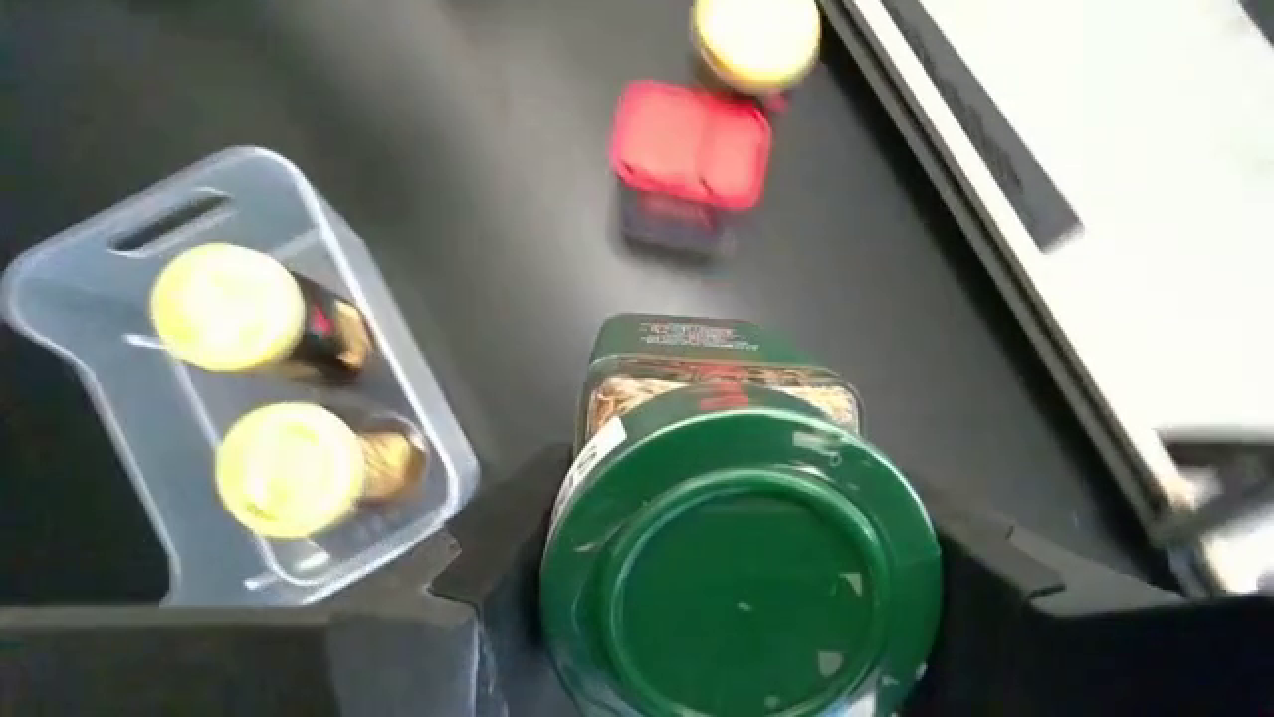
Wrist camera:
the lid near (227,301) - width	5.7 cm
more remote of the green-lidded jar near (741,574) and the yellow-lidded jar near (753,32)	the yellow-lidded jar
